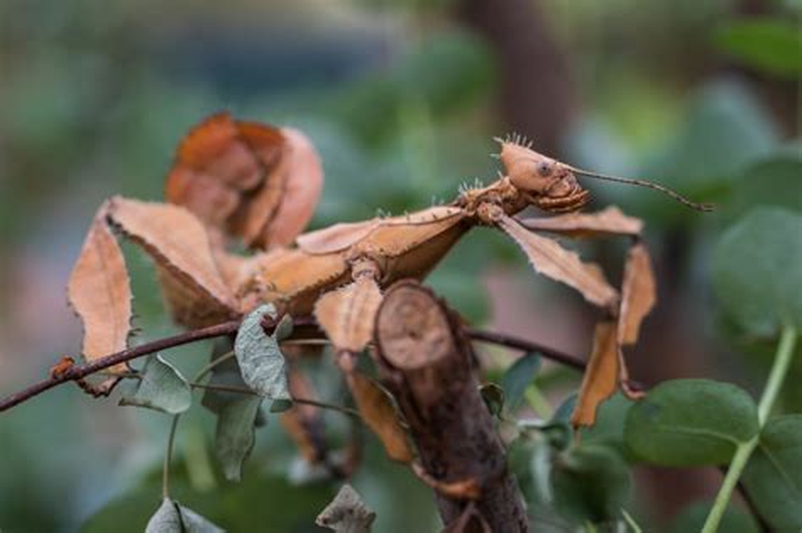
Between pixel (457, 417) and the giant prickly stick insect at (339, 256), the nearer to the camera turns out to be pixel (457, 417).
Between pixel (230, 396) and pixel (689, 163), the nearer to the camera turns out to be pixel (230, 396).
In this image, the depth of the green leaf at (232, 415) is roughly 26.2cm.
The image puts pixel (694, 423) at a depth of 26.0cm.
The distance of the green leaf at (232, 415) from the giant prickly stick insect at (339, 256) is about 4.4cm.
